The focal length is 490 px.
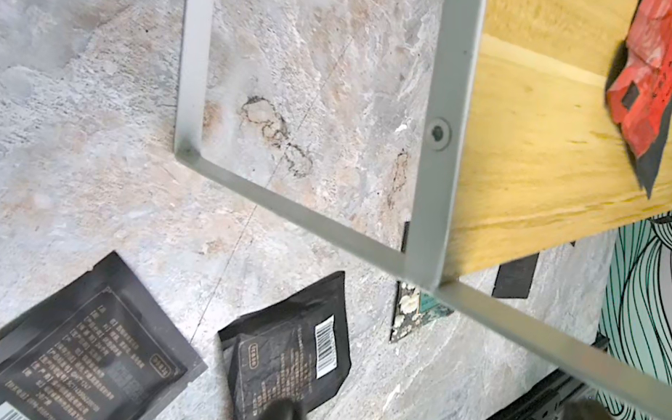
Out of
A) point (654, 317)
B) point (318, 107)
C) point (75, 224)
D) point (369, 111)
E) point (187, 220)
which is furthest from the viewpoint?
point (654, 317)

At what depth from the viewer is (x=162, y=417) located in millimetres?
282

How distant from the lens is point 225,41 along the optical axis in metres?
0.242

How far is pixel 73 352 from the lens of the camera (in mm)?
241

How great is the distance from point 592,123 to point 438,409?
0.360m

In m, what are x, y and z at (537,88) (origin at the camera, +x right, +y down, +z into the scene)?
(0.058, -0.032, 0.129)

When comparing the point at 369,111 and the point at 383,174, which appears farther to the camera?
the point at 383,174

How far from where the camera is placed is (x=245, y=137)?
264 mm

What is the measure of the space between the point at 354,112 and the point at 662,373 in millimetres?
734

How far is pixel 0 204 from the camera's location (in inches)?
8.33

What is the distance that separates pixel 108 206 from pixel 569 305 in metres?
0.582

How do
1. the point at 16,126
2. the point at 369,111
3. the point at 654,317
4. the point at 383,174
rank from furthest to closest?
1. the point at 654,317
2. the point at 383,174
3. the point at 369,111
4. the point at 16,126

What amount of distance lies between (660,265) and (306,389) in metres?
0.662

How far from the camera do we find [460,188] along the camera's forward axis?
117 mm

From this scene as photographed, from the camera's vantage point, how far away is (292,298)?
31.3 cm

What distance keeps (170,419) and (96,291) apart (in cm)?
8.3

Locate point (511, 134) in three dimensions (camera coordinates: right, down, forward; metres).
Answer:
(0.048, -0.019, 0.126)

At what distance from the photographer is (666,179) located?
24.4cm

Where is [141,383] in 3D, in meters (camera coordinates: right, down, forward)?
(-0.086, 0.073, 0.263)

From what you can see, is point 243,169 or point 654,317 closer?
point 243,169

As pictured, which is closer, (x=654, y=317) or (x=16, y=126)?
(x=16, y=126)

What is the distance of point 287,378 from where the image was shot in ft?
1.048

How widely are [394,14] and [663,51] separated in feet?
0.568
